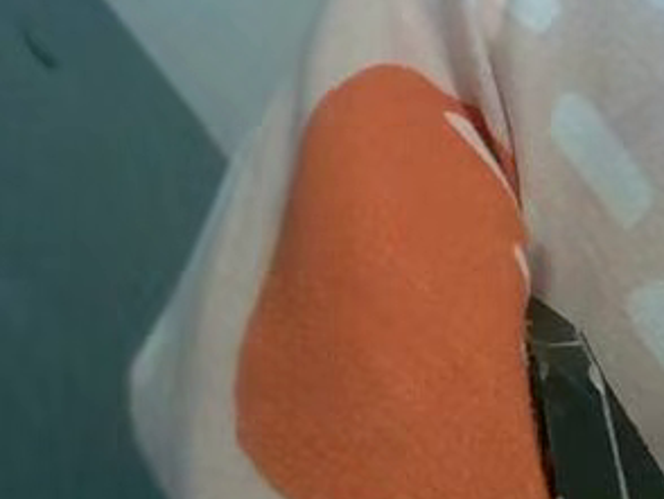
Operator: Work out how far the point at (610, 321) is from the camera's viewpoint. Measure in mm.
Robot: Looks like 97 mm.
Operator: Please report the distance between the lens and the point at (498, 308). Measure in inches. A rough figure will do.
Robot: 3 in or so.
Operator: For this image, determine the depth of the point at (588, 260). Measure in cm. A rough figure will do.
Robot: About 10 cm.
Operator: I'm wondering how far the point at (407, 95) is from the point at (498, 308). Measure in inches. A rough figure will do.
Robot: Best guess: 1 in.
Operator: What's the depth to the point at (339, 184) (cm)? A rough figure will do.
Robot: Roughly 9 cm from the viewpoint.
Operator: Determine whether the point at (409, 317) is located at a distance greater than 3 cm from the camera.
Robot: yes
